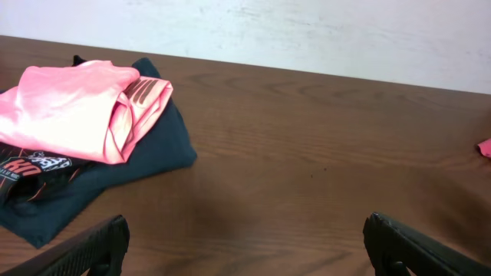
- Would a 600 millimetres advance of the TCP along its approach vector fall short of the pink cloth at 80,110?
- No
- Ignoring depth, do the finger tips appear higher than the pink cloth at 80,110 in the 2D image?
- No
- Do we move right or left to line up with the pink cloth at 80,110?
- Left
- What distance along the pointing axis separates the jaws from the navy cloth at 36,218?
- 179 millimetres
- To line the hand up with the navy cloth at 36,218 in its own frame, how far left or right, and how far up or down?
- Left 285 millimetres, down 172 millimetres
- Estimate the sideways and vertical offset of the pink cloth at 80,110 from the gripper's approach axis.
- Left 220 millimetres, down 39 millimetres
